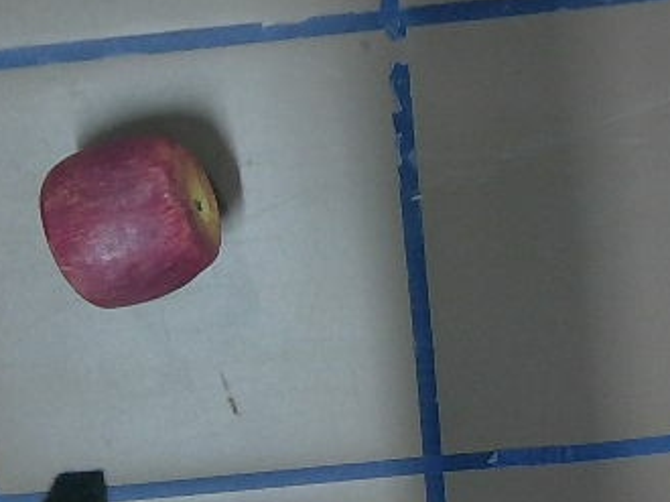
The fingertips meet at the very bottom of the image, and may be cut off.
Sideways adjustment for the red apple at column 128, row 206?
Left by 95 mm.

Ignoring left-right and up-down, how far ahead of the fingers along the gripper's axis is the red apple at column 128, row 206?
249 mm.

